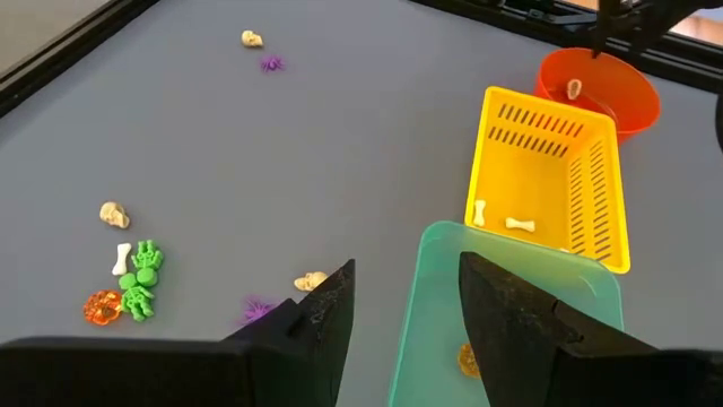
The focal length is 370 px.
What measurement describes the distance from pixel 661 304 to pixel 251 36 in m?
0.470

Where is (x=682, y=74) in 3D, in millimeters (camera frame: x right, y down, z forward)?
(381, -160, 434)

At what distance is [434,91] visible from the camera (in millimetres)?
397

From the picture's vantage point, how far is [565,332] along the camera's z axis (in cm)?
6.1

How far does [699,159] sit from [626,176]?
3.69 inches

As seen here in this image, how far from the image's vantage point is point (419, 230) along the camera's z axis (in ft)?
1.012

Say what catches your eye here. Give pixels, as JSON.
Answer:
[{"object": "skull", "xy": [311, 280]}]

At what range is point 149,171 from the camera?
316mm

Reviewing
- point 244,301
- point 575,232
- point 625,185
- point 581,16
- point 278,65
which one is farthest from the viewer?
point 581,16

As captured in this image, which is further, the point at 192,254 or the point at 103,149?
the point at 103,149

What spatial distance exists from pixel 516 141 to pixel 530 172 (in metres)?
0.033

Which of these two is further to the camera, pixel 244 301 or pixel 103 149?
pixel 103 149

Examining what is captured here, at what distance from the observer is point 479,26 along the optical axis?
465 millimetres

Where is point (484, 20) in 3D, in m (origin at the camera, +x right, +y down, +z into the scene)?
(0.155, -0.241, 0.470)

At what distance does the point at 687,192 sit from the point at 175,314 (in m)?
0.468

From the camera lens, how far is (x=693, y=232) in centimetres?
33.1

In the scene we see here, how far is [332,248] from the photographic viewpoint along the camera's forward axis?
0.294m

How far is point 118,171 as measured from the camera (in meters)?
0.313
